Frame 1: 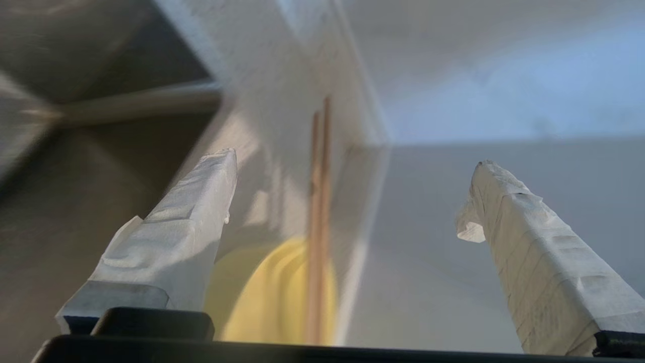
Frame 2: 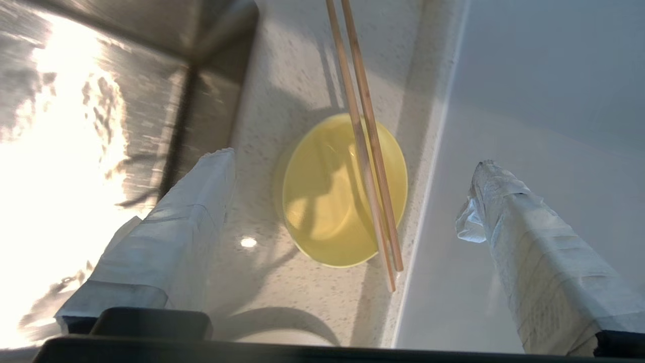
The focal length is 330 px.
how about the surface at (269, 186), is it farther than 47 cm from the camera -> Nope
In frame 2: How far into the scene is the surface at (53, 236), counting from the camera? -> 37.3 cm
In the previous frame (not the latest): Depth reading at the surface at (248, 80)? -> 26.7 cm
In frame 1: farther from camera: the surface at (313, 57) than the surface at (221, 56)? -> Yep
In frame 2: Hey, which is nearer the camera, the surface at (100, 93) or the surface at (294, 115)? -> The surface at (294, 115)
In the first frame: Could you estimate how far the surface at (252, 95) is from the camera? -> 27.2 cm
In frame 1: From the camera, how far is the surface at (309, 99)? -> 33.4 cm
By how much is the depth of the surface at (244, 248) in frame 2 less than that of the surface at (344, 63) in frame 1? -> 4.9 cm
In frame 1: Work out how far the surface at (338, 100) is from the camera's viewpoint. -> 36.4 cm
